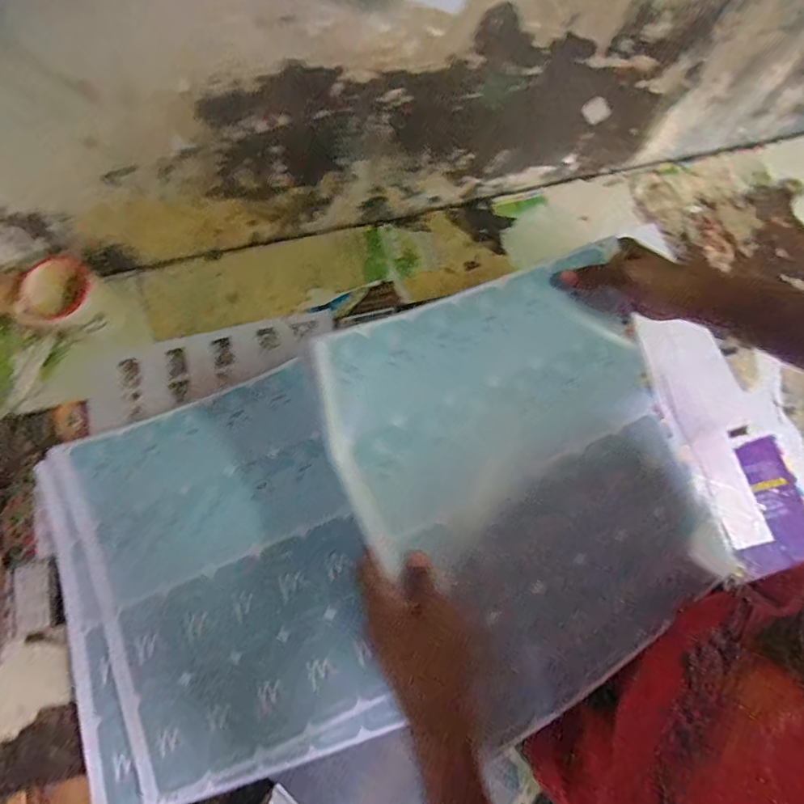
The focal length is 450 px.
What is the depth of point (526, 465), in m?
0.44
